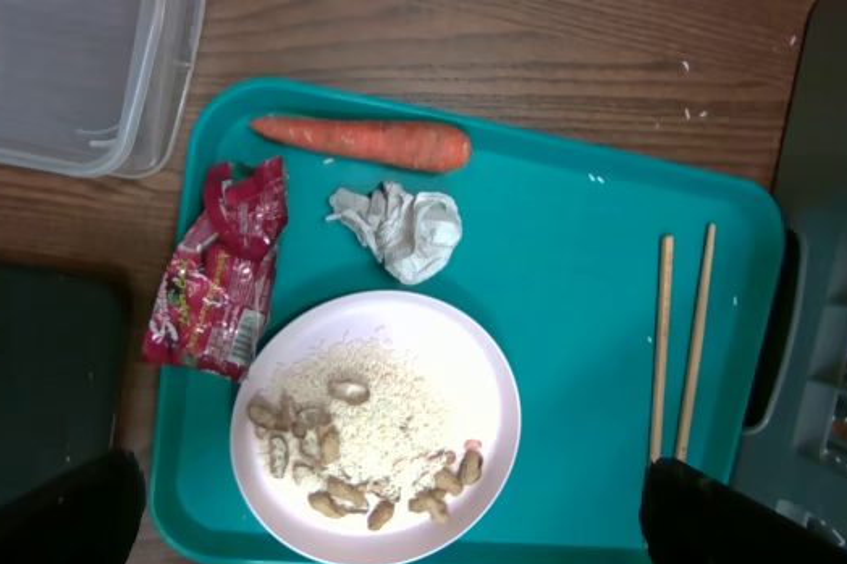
To slide the carrot toward the red wrapper, which way do I push it, left or right, from the camera's view? Answer: left
If the carrot and the red wrapper were packed into a tray keeping their left-to-right order from the photo, which end would the carrot go in, right or left? Answer: right
In standard image coordinates, where y grows downward, which of the red wrapper or the carrot has the smaller y value? Answer: the carrot
